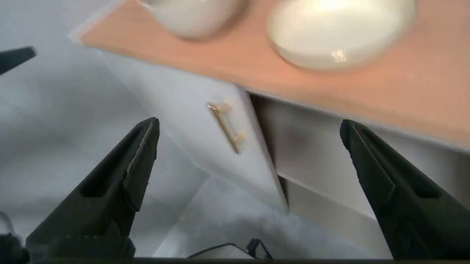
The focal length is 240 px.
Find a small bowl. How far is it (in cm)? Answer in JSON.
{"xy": [330, 34], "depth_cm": 29.3}
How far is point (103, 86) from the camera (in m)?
0.61
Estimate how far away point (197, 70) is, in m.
0.33
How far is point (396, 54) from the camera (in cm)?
24.8
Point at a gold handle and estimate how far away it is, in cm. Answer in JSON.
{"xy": [217, 110], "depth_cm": 39.4}
